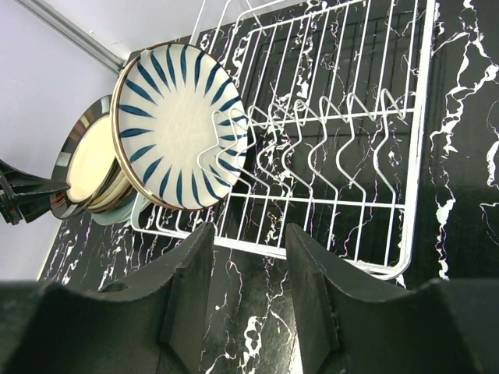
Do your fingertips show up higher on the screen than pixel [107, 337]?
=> Yes
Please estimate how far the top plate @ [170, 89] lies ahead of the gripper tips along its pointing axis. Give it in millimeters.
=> 242 mm
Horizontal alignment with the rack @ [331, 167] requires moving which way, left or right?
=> Right
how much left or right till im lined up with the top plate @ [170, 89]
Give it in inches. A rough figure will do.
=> Left 4 in
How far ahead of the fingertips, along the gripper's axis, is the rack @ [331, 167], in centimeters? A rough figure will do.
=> 19 cm
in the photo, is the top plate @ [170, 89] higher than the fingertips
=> Yes
